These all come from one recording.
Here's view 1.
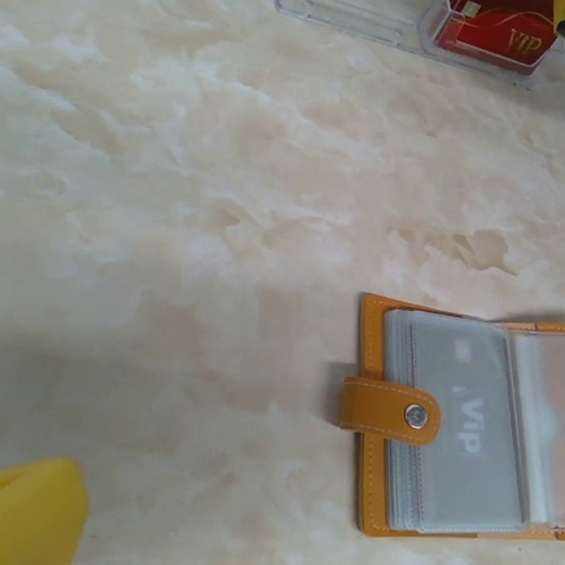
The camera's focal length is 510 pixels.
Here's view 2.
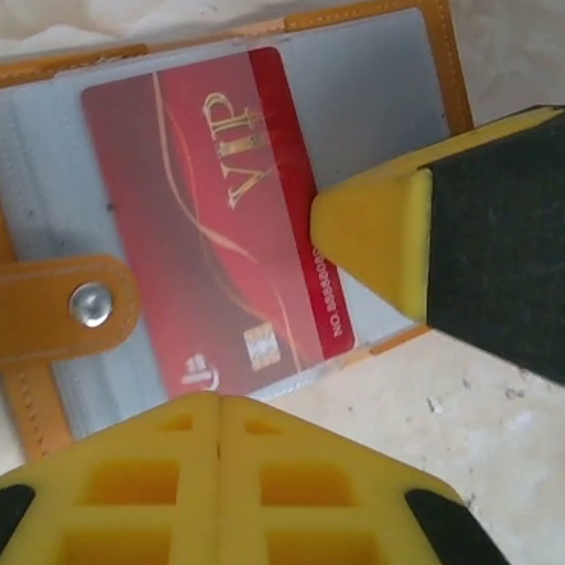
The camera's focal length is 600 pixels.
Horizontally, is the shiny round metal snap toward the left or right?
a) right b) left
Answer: b
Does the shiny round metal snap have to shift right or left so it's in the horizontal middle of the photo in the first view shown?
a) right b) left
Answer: b
